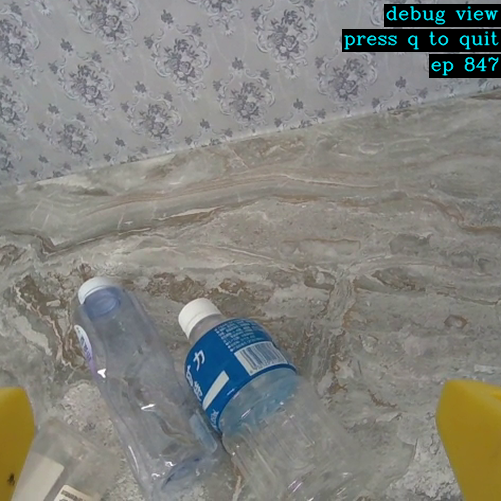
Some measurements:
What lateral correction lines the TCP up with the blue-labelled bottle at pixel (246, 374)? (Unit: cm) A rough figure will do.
1 centimeter to the right
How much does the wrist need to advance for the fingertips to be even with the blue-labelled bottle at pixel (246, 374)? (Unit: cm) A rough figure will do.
12 centimeters
